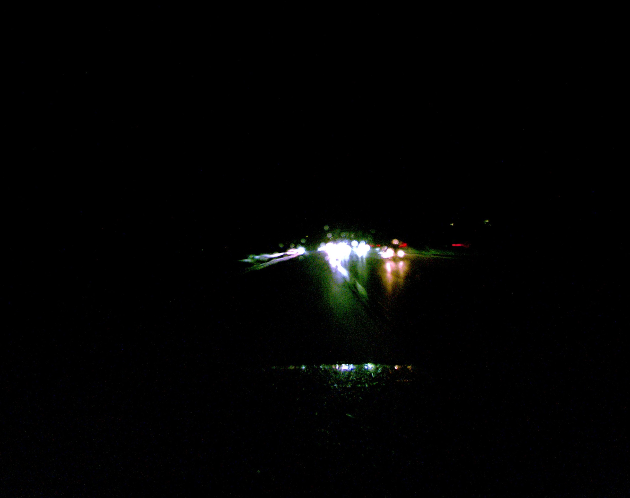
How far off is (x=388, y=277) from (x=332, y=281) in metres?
3.03

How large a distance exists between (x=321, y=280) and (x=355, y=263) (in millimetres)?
10122

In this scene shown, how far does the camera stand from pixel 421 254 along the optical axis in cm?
3105

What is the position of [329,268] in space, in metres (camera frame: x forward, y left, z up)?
(16.38, -1.00, -1.25)

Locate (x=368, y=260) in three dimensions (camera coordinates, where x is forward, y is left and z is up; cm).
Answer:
(2407, -571, -97)

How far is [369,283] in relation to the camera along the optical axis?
9.63m

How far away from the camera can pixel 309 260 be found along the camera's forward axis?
26571 mm

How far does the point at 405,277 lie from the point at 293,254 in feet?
64.9

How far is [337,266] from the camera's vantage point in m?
17.9

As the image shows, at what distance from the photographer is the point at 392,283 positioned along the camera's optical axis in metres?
9.59

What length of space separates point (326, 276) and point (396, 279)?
3700 mm

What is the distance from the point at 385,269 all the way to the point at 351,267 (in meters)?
2.90

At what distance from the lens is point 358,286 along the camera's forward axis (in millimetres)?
9061

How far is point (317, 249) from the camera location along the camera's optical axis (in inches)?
3105

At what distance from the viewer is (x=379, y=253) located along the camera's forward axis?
25803 millimetres

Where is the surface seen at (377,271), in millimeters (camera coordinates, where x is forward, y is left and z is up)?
(14297, -3935, -1257)

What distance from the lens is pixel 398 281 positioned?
10.00 m

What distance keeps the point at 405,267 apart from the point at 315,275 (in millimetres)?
6983
